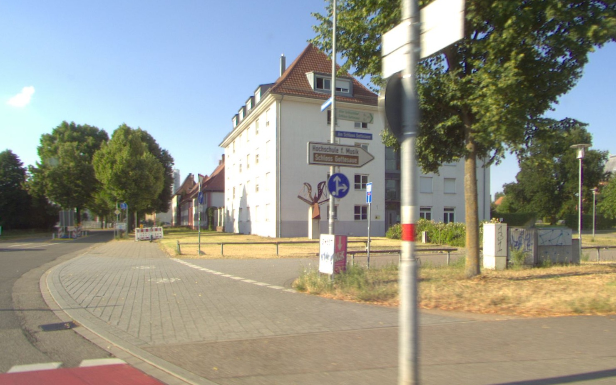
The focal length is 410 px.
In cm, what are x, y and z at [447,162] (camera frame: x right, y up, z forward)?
(403, 82, 1192)

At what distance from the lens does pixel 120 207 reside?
1620 inches

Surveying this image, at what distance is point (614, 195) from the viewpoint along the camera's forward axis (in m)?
33.7

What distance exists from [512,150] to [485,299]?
4.23 metres

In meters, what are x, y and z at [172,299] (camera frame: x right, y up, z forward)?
(-2.77, -2.10, 8.24)

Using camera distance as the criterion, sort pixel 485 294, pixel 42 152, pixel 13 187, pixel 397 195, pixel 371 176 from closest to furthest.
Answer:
pixel 485 294 < pixel 371 176 < pixel 397 195 < pixel 13 187 < pixel 42 152

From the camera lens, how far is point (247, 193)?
4427cm

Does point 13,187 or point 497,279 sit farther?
point 13,187

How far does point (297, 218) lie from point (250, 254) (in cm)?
1534

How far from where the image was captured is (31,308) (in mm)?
7347

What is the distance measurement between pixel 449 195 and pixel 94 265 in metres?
34.1

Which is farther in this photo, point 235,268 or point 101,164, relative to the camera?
point 101,164

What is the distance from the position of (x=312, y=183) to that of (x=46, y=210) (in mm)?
57379

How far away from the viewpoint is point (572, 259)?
512 inches

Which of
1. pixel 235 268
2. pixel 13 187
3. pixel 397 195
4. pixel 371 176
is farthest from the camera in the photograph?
pixel 13 187

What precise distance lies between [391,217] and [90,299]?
3338cm

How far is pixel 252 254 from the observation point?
19637 mm

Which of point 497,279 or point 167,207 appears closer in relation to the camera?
point 497,279

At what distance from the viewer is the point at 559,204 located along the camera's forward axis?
6985 cm

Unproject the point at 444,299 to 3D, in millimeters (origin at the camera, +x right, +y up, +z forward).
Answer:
(2572, -1938, 7592)

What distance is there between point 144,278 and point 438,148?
884 cm

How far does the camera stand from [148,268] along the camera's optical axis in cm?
1407

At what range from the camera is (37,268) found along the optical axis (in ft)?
46.9
